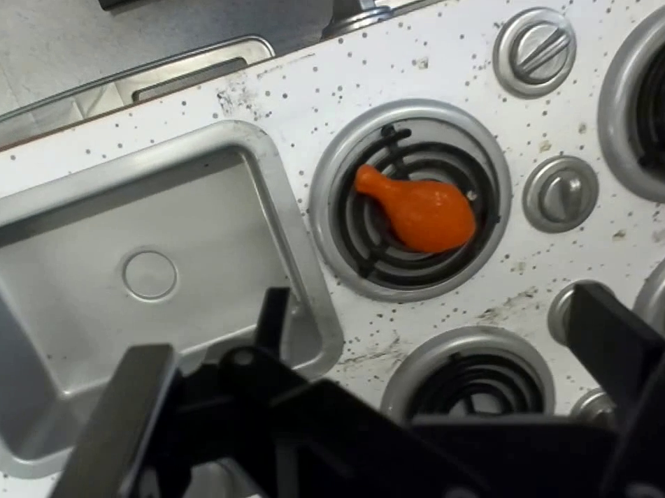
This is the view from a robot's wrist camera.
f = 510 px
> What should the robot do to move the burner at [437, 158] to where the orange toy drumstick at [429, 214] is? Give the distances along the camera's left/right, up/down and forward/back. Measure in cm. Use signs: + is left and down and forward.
[0.7, 3.6, -1.1]
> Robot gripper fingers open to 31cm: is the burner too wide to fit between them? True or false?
false
